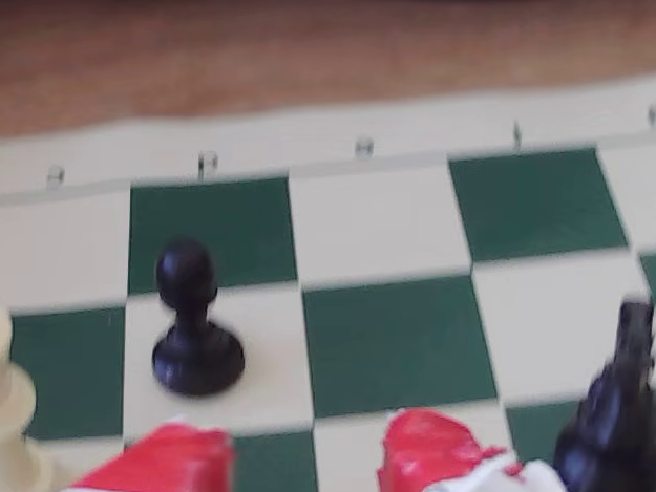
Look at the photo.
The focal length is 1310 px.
(1) Looking at this photo, what's the depth of the surface at [88, 136]?
(1) 66.0 cm
(2) 32.6 cm
Solution: 2
(2) How far do you reckon the surface at [491, 24] is from the surface at [190, 223]?
(1) 10.9 cm
(2) 7.7 cm
Solution: 1
(3) Please tell me the depth of the surface at [190, 223] as seen from the camera.
(1) 30.0 cm
(2) 43.4 cm
Solution: 1
(4) Estimate the distance from the camera to the surface at [491, 24].
(1) 22.1 cm
(2) 35.4 cm
Solution: 2
(5) How far away does the surface at [599, 95] sit from the point where this was shot?
(1) 211.7 cm
(2) 32.8 cm
(3) 61.1 cm
(4) 113.7 cm
Solution: 2
(6) how far away is the surface at [520, 15] from the camera in this shot
(1) 35.7 cm
(2) 52.3 cm
Solution: 1
(7) Camera-to-surface at [403, 18] range?
(1) 17.0 cm
(2) 35.8 cm
(3) 75.3 cm
Solution: 2
(8) distance from camera to the surface at [570, 2]?
(1) 15.9 cm
(2) 24.0 cm
(3) 54.5 cm
(4) 36.1 cm
Solution: 4
